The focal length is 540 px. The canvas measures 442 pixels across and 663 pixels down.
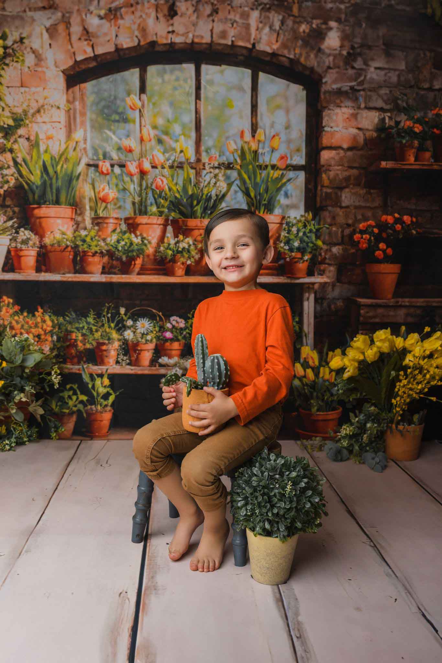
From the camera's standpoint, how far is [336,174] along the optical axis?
3.09 metres

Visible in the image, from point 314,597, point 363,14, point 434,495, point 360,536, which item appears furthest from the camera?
point 363,14

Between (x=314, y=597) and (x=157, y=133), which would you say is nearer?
(x=314, y=597)

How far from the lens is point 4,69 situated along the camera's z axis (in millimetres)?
2949

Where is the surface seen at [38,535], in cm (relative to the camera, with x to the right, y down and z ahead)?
(-63, 70, 188)

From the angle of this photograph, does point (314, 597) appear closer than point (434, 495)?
Yes

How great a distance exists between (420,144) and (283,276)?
3.41 ft

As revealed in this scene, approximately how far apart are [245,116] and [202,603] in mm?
2512

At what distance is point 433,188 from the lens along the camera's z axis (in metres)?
3.14

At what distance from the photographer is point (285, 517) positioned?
154cm

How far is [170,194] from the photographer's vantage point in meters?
3.04

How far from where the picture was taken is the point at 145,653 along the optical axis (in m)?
1.31

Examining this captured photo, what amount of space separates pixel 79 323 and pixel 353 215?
1687mm

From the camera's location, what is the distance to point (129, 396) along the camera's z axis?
3.18m

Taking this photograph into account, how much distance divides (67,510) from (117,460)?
592 millimetres

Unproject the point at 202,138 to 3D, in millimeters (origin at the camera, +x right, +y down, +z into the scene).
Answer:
(-106, -1084, 3061)

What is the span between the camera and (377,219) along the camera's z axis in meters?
3.13

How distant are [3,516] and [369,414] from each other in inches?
67.6

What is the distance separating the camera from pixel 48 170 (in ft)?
9.81

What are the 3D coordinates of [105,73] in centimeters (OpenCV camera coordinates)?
(-64, -144, 304)

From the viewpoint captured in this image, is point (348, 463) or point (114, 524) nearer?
point (114, 524)

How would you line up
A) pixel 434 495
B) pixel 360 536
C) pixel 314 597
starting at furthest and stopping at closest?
pixel 434 495, pixel 360 536, pixel 314 597

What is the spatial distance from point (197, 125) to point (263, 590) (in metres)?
2.42
